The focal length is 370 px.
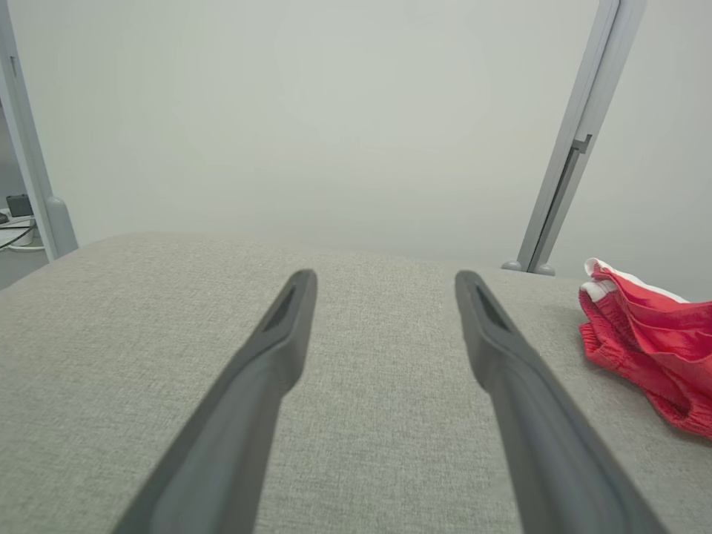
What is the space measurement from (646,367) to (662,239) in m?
0.585

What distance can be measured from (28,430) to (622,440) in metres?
0.354

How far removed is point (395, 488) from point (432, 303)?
17.9 cm

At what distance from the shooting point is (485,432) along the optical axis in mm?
219

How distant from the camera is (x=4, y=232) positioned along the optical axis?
1.177 m

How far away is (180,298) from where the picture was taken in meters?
0.331

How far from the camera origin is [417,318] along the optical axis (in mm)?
319

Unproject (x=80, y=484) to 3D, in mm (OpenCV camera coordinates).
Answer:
(-137, 109, 191)

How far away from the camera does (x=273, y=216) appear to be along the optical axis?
2.510 ft

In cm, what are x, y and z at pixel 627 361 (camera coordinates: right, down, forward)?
(19.9, 7.0, 24.5)

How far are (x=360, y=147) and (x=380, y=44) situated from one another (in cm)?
17.1

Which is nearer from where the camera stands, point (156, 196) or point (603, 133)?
point (603, 133)

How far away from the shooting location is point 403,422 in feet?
0.739

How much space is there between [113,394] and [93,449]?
0.038m

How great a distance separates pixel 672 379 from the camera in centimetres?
21.9

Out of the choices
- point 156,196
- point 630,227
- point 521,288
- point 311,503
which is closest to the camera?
point 311,503

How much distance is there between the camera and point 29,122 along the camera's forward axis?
30.04 inches

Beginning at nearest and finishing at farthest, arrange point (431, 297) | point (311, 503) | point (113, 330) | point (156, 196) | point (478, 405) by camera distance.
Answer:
1. point (311, 503)
2. point (478, 405)
3. point (113, 330)
4. point (431, 297)
5. point (156, 196)

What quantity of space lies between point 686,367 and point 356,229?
0.596m

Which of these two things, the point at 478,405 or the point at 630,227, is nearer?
the point at 478,405

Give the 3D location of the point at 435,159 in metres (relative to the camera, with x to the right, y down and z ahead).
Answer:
(0.146, -0.197, 0.647)

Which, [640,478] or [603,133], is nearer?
[640,478]

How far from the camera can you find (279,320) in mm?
87
